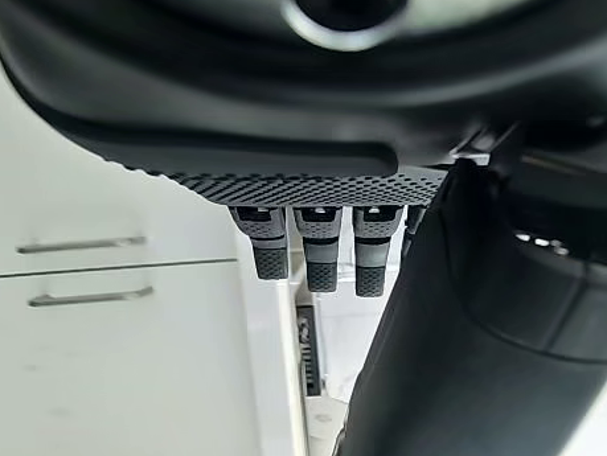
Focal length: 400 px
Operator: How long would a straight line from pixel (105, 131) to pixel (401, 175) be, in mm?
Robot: 53 millimeters.
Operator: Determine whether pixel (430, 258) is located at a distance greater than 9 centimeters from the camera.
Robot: No.
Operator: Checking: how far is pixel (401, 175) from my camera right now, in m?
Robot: 0.084 meters.
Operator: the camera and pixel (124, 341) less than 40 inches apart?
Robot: Yes.
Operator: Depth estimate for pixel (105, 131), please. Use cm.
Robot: 6.9 centimeters.
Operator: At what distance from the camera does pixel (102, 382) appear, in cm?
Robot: 54.0 centimeters.
